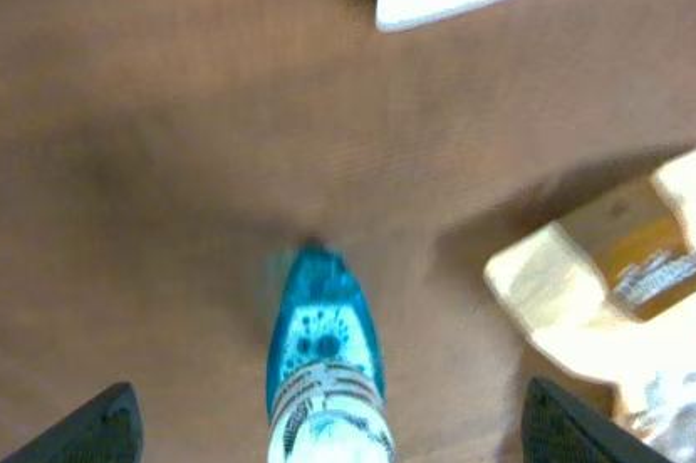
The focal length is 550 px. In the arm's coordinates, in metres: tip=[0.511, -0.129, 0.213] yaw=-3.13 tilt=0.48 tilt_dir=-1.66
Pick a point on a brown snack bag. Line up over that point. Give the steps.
Brown snack bag: pixel (626, 286)
Spot straight below the gripper: (320, 331)
Gap right in the image ≈ 0.158 m
Gap up in the image ≈ 0.004 m
Image right, in the arm's axes = (cos(yaw), sin(yaw)) = (cos(-3.13), sin(-3.13)) = (-1.000, -0.012)
Image up, in the arm's axes = (-sin(yaw), cos(yaw)) = (0.012, -1.000)
Move = gap right × image right + gap up × image up = 0.158 × (-1.000, -0.012) + 0.004 × (0.012, -1.000) = (-0.158, -0.006) m
New position = tip + move = (0.511, -0.129) + (-0.158, -0.006) = (0.353, -0.135) m
Distance to move = √((-0.158)² + (-0.006)²) = 0.158 m
Lined up before moving (within 0.02 m)? 0.158 ≥ 0.02, so no
